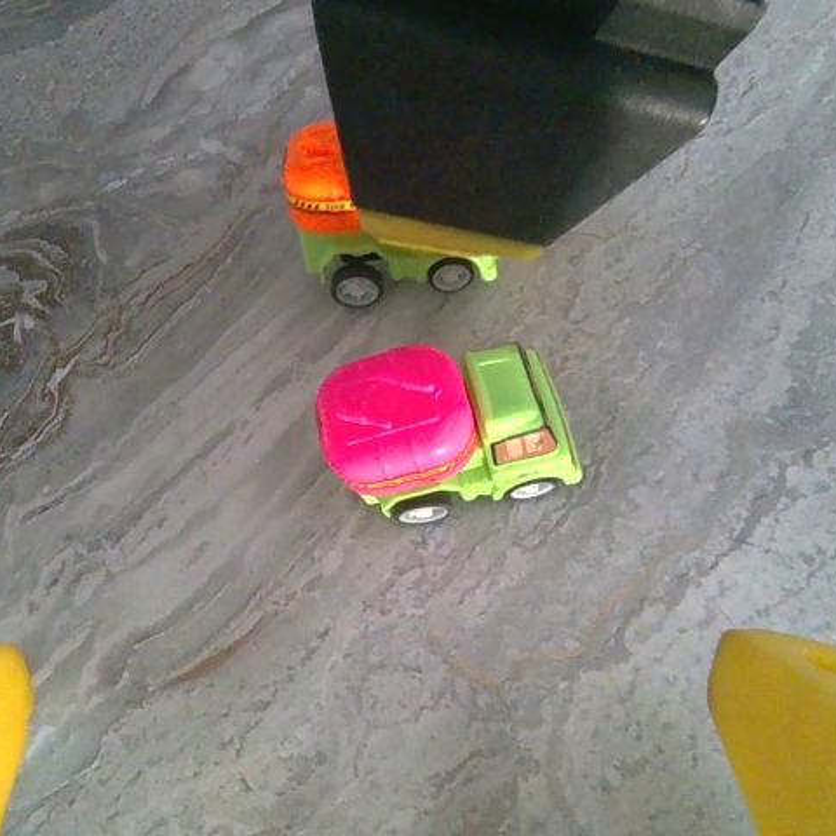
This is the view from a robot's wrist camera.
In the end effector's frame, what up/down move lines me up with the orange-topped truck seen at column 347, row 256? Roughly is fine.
up 4 centimeters
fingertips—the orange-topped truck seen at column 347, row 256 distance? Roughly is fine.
approx 10 centimeters
